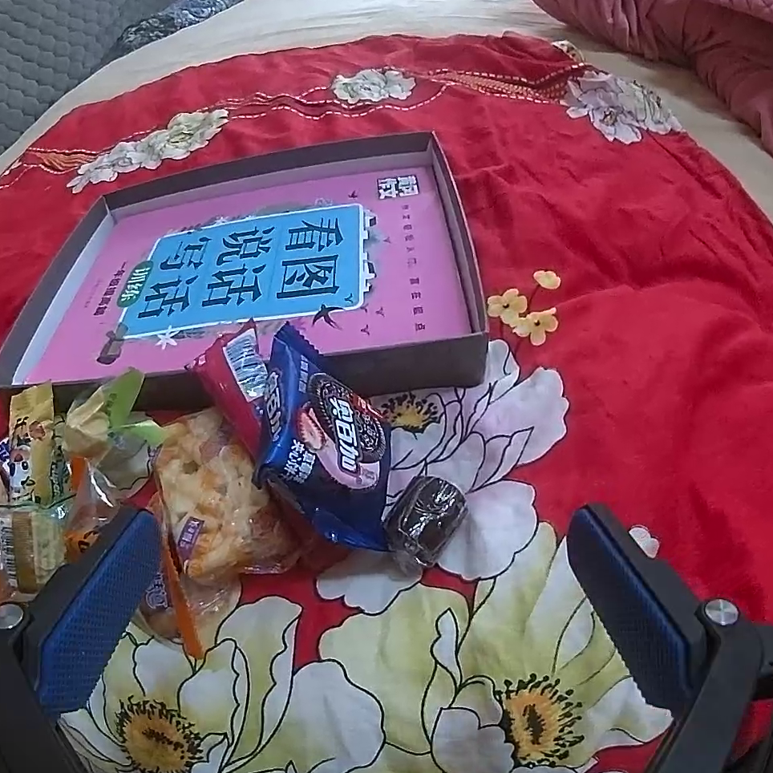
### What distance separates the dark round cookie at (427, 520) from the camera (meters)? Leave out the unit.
0.177

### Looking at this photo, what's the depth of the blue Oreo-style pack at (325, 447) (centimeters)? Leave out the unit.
17.2

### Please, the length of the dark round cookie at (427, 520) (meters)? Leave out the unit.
0.036

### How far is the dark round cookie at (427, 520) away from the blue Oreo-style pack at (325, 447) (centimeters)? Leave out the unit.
4.7

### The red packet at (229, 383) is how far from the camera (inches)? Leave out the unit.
7.9

